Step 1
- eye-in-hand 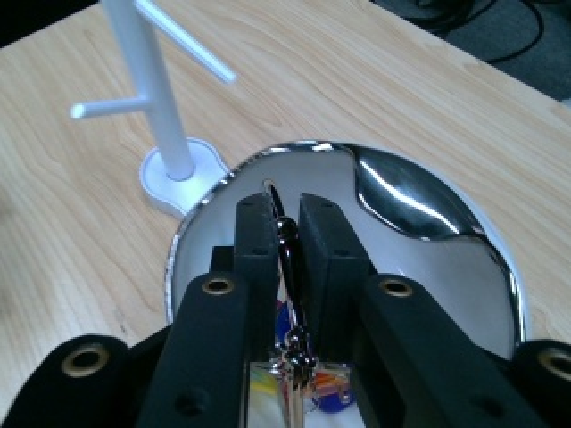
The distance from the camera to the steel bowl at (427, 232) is 126 millimeters.
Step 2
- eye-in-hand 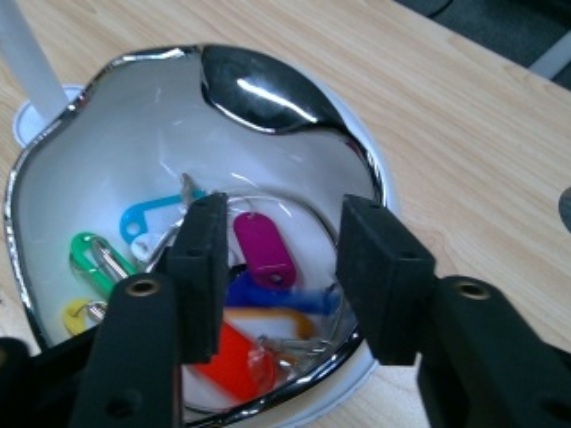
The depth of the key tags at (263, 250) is 171 millimeters.
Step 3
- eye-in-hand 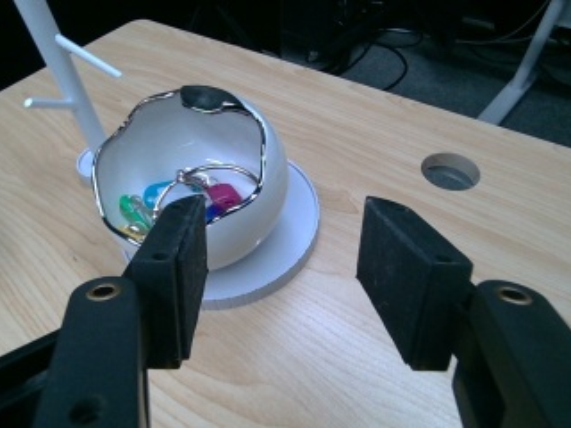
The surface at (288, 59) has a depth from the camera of 1670 millimeters.
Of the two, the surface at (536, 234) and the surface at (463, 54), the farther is the surface at (463, 54).
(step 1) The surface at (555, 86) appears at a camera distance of 1235 millimeters.
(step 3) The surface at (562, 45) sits 1656 millimeters from the camera.
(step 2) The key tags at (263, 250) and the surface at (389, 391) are 90 millimeters apart.
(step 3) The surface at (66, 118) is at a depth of 448 millimeters.
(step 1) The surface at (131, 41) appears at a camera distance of 175 millimeters.
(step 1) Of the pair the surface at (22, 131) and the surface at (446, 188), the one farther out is the surface at (22, 131).
